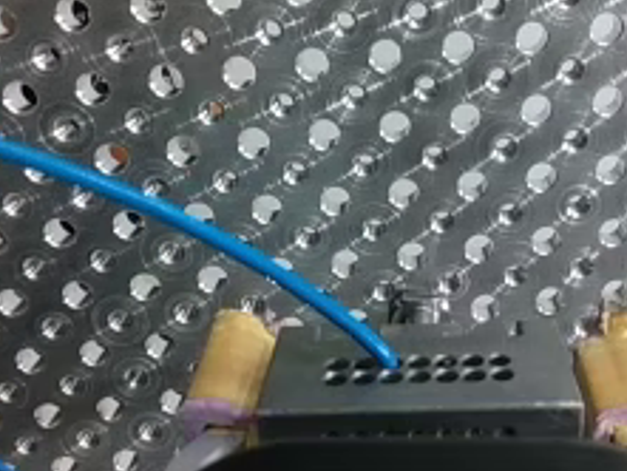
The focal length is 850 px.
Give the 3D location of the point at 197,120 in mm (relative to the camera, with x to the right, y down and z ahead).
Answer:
(-32, -32, 242)

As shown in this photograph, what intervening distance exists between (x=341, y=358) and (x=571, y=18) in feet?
0.470

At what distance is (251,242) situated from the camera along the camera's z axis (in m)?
0.254

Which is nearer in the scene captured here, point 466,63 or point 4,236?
point 466,63

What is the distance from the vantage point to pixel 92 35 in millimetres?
236

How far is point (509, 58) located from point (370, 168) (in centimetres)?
5.0

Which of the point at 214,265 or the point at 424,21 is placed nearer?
the point at 424,21

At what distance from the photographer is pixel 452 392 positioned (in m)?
0.107

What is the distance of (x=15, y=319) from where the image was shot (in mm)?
271

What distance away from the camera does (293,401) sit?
0.111 m

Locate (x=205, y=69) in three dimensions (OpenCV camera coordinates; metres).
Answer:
(-0.029, -0.045, 0.236)

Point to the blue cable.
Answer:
(174, 219)

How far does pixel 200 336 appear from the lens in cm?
26.8

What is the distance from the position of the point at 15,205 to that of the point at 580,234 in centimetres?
16.4

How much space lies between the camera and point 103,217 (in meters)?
0.256

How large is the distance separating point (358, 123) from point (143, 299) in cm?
8.5

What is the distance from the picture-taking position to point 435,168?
0.240m

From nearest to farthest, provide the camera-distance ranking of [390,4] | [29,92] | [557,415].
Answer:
[557,415], [390,4], [29,92]

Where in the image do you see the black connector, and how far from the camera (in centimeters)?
[418,378], 11.0 centimeters
